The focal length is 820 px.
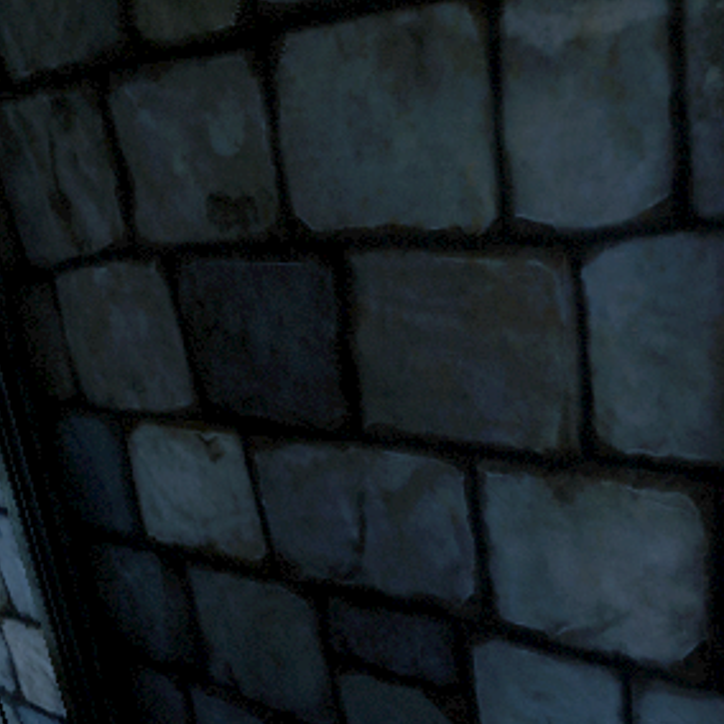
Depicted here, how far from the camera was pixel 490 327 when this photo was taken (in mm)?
1677

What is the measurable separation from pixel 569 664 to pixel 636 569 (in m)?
0.32

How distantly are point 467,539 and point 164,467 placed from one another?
1091 mm

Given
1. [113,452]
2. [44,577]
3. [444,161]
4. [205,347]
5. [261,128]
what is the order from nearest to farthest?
[444,161] → [261,128] → [205,347] → [113,452] → [44,577]

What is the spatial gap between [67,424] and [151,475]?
39 centimetres

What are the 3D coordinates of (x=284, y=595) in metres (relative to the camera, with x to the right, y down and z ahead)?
(-0.21, 0.67, 2.37)

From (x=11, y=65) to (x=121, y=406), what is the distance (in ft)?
3.18

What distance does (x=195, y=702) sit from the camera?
2.82 meters

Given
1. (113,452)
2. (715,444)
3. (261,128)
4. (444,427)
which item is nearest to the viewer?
(715,444)

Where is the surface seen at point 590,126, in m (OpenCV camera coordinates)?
(0.41, -0.42, 1.43)

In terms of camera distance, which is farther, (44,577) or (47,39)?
(44,577)

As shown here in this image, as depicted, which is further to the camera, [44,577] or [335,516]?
[44,577]

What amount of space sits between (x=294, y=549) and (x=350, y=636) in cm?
28

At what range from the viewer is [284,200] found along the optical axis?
1981mm

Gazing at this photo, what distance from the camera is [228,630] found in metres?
2.60

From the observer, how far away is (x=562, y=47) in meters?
1.44

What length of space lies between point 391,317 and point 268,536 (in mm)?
830

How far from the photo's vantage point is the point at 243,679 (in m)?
2.61

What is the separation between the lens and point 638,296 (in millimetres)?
1440

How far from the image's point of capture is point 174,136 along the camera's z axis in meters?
2.18

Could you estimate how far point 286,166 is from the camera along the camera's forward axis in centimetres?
195

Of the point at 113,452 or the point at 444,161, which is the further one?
the point at 113,452

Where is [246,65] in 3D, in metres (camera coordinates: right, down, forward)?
(-0.23, -0.65, 1.96)
